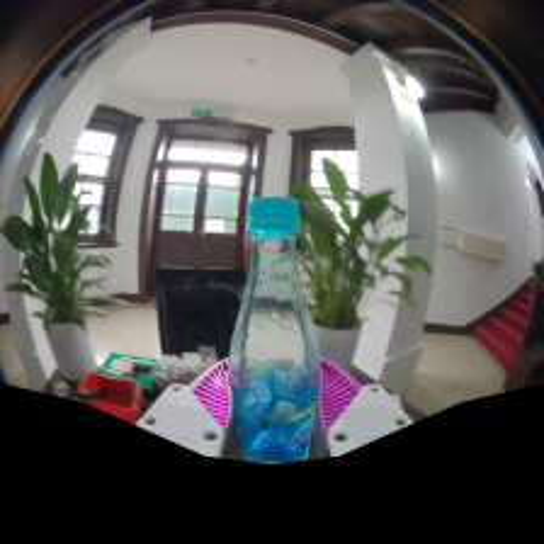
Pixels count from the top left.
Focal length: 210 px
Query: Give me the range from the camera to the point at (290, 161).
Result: 311.7 cm
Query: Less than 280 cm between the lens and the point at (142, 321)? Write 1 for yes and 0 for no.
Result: 1
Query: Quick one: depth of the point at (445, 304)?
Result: 217.4 cm
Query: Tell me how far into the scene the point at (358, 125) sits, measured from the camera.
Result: 118.3 cm
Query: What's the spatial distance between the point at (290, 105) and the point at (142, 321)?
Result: 367.2 cm
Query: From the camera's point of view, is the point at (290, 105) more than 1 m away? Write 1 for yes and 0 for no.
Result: 1
